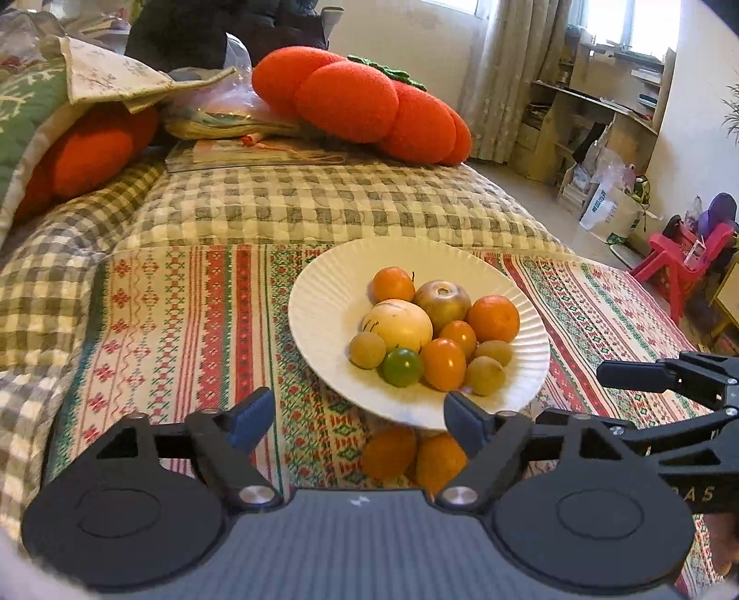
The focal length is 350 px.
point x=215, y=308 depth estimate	30 centimeters
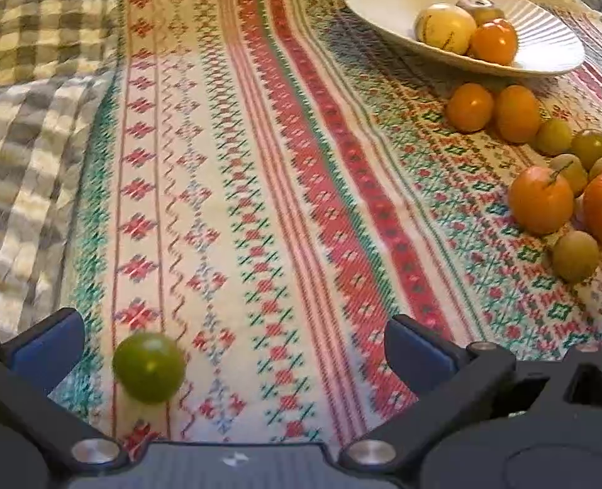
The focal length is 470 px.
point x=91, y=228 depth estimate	22 centimeters
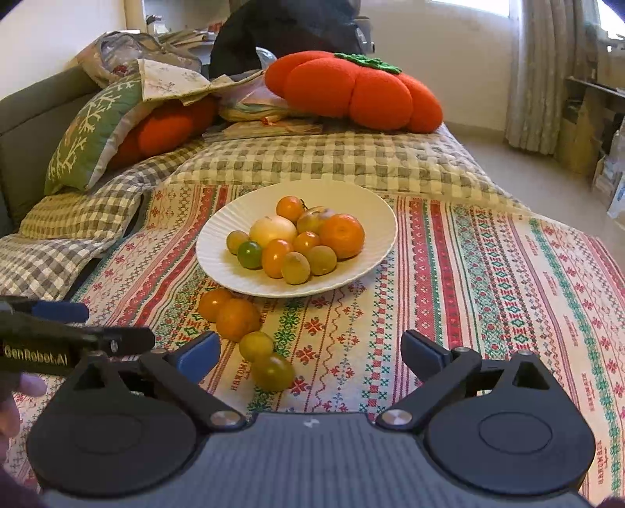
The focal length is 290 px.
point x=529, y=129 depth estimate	166 centimeters
